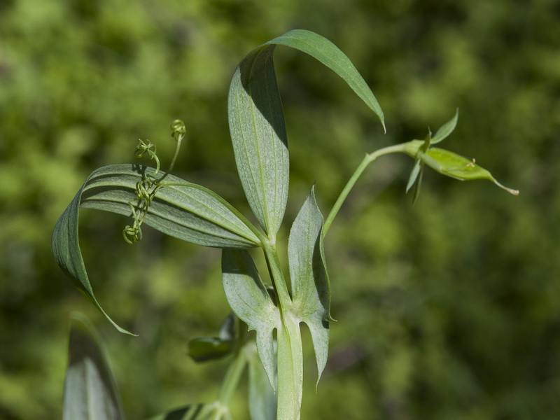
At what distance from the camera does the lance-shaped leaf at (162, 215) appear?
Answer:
10.0 cm
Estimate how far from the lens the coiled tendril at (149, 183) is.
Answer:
9.6 cm
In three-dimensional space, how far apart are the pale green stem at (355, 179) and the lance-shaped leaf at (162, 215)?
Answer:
2.3 cm
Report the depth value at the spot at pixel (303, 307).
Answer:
10.2 cm
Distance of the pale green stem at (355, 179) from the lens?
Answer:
9.8 cm
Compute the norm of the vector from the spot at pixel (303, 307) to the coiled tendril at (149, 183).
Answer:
2.4 cm
